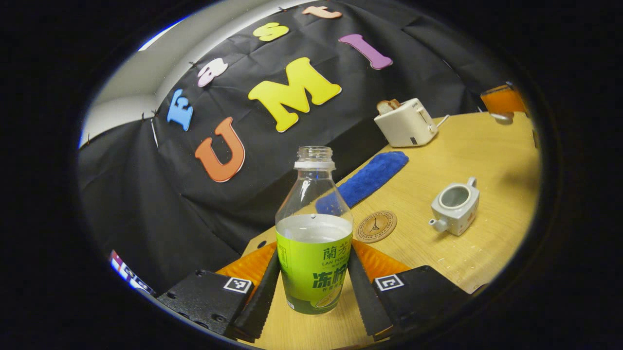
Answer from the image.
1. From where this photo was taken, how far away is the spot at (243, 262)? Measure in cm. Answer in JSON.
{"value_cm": 9.0}
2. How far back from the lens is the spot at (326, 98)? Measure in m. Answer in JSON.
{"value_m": 0.542}
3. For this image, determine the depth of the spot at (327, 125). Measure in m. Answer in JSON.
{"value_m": 0.569}
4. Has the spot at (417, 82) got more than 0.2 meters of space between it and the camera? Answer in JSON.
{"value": true}
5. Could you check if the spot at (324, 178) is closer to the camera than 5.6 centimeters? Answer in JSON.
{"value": false}
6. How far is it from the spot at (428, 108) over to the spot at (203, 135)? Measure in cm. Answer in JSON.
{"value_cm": 108.7}
